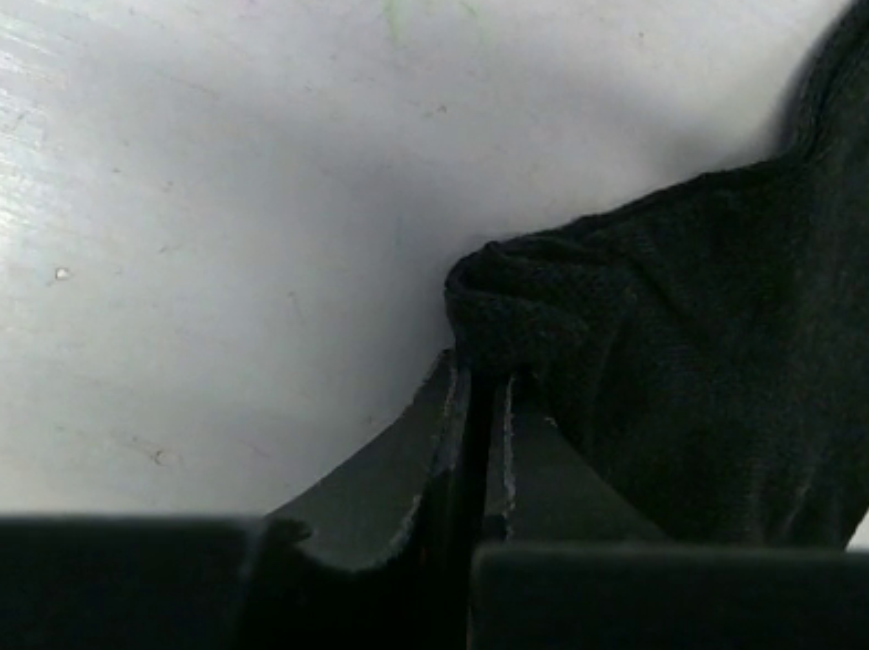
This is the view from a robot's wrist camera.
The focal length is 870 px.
From the fingertips, the distance to the black sock at (746, 337) comes to 5 cm.
